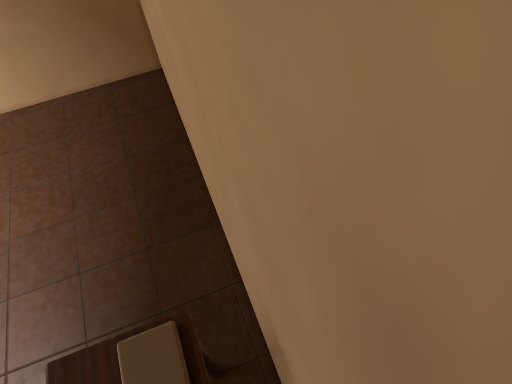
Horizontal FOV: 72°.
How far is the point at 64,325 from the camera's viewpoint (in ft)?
5.89

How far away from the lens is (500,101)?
0.07 m

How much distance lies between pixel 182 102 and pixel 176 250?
2.857 feet

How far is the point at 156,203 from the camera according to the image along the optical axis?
7.154 ft

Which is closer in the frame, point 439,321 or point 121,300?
point 439,321

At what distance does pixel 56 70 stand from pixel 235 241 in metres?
2.28

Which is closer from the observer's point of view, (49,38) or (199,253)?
(199,253)

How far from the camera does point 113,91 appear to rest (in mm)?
2817

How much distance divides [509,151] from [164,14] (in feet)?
2.93

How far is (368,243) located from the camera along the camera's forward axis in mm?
160

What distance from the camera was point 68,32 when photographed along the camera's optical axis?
97.79 inches

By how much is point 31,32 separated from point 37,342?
1985 millimetres

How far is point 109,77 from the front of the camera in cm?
284.8

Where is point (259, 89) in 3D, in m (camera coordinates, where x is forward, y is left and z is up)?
(0.249, -0.002, 0.072)

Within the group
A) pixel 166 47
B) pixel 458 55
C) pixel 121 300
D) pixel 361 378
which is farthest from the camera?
pixel 121 300

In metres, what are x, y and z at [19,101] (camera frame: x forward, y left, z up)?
(2.732, 1.823, 0.698)

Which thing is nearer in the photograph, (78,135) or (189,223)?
(189,223)

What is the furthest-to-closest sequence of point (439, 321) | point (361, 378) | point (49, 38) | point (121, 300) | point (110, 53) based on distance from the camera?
1. point (110, 53)
2. point (49, 38)
3. point (121, 300)
4. point (361, 378)
5. point (439, 321)

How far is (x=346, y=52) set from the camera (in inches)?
4.84

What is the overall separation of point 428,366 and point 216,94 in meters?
0.39

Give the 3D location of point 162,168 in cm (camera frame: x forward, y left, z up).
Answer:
(233.5, 61.6, 15.5)

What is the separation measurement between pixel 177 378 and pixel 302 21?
92.8 centimetres

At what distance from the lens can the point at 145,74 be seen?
114.69 inches
